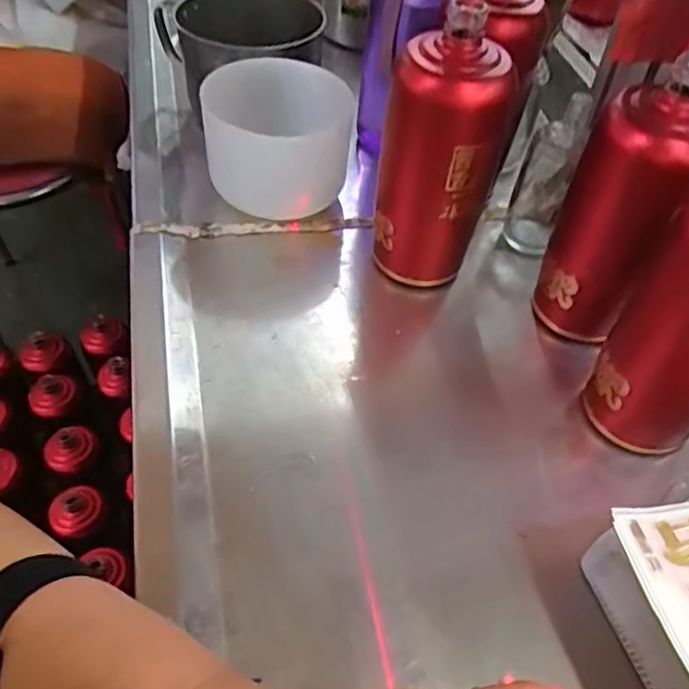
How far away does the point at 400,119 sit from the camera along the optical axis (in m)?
0.439

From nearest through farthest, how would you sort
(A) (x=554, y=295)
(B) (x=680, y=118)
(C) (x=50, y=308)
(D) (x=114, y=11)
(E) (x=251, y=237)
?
1. (B) (x=680, y=118)
2. (A) (x=554, y=295)
3. (E) (x=251, y=237)
4. (D) (x=114, y=11)
5. (C) (x=50, y=308)

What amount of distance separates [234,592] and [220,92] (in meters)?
0.389

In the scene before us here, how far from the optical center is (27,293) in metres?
1.520

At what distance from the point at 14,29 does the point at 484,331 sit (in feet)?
4.225

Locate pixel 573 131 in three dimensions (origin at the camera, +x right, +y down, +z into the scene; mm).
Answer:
(176, -159, 508)

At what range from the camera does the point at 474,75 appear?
1.356 ft

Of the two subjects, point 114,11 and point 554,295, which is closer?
point 554,295

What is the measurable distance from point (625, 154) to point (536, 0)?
0.162 metres

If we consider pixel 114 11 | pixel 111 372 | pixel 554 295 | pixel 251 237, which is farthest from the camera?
pixel 114 11

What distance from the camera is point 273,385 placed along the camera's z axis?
43.5cm

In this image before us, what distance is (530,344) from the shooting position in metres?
0.511

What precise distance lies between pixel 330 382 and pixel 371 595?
157 millimetres

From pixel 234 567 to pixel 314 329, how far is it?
0.199 metres

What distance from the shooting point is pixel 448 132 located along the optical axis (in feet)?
1.390

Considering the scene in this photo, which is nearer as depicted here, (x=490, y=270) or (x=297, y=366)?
(x=297, y=366)

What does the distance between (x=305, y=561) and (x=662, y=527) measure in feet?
0.624

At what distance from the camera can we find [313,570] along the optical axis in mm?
342

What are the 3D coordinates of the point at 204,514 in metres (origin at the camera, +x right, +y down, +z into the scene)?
(-0.082, 0.101, 0.356)

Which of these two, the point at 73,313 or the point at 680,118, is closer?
the point at 680,118

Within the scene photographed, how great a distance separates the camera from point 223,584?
1.091 feet

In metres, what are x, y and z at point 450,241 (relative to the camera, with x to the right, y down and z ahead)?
(0.080, -0.073, 0.484)

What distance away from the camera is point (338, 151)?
526mm
